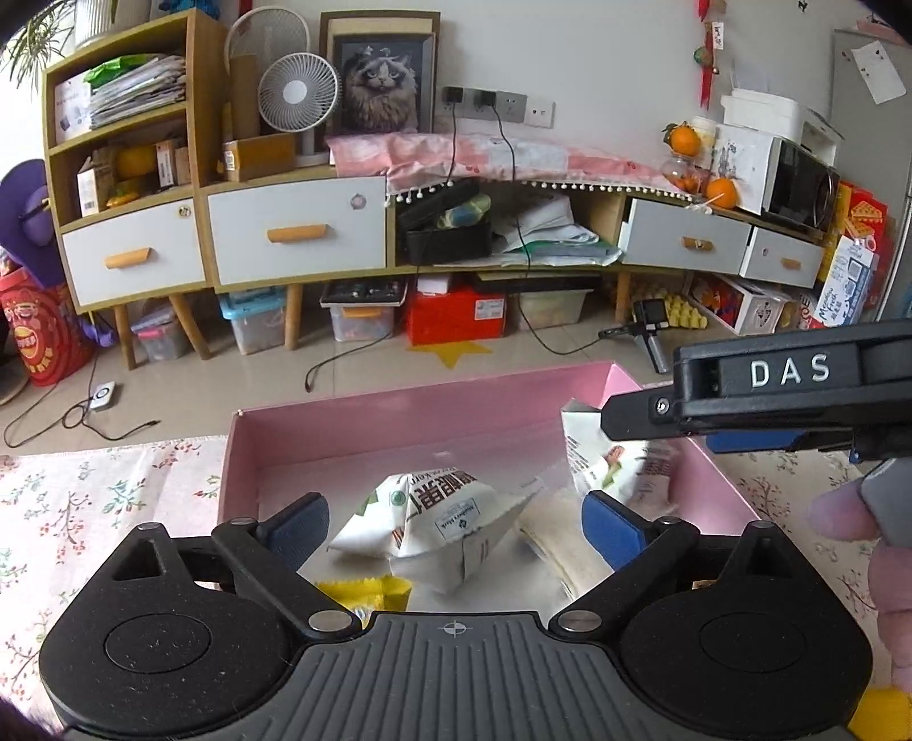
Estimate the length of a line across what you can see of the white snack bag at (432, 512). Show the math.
Physical size ≈ 5.8 cm
Edges: (389, 477), (487, 556)
Size in pixels = √((487 - 389)² + (556 - 477)²) = 126 px
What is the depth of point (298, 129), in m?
0.73
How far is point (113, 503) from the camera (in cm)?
20.6
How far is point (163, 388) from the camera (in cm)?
81.2
